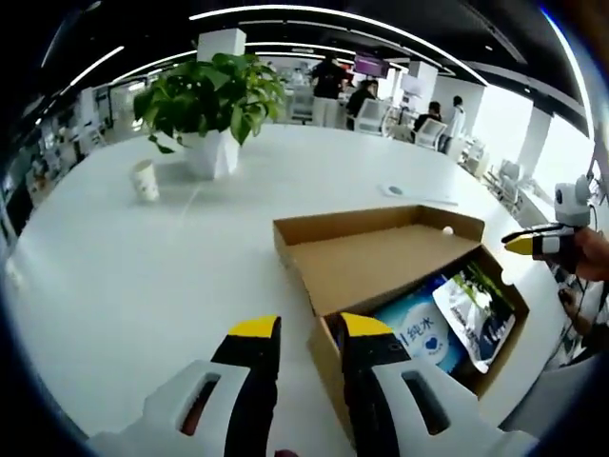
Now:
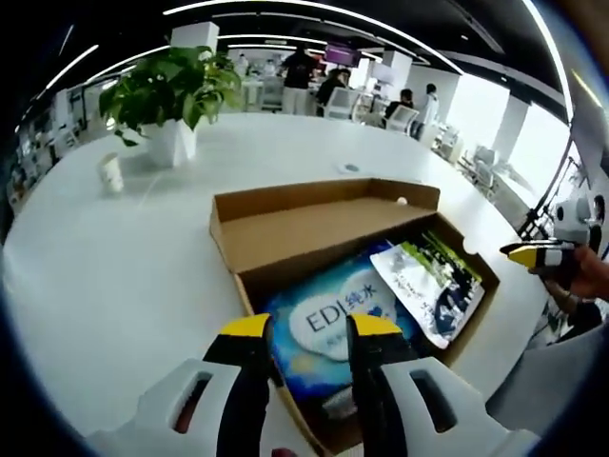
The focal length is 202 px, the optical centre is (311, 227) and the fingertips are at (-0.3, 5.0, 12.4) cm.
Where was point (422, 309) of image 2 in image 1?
[470, 339]
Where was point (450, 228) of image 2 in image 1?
[492, 261]
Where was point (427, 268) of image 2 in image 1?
[473, 299]
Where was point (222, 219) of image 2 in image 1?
[287, 243]
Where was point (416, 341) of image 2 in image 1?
[461, 366]
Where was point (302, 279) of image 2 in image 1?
[369, 312]
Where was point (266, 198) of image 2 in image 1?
[325, 225]
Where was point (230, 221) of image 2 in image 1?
[294, 245]
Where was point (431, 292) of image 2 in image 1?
[476, 323]
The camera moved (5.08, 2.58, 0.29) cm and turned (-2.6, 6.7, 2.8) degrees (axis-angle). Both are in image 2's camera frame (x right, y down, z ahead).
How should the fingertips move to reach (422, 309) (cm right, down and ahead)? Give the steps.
In image 1: (470, 339)
Lens distortion: too large to triangulate
Depth by eye ≈ 15.9 cm
Right of the camera ≈ 10.6 cm
Down from the camera ≈ 7.8 cm
From the fingertips = (right, down, depth) - fingertips = (10.6, 7.8, 15.9) - (-0.3, 5.0, 12.4) = (10.9, 2.8, 3.5) cm
Between the fingers? no
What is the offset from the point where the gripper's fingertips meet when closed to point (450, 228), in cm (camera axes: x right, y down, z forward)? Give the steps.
In image 1: (492, 261)
Lens distortion: too large to triangulate
Depth by eye ≈ 24.8 cm
Right of the camera ≈ 20.6 cm
Down from the camera ≈ 0.2 cm
From the fingertips = (right, down, depth) - fingertips = (20.6, 0.2, 24.8) - (-0.3, 5.0, 12.4) = (20.9, -4.8, 12.4) cm
Between the fingers? no
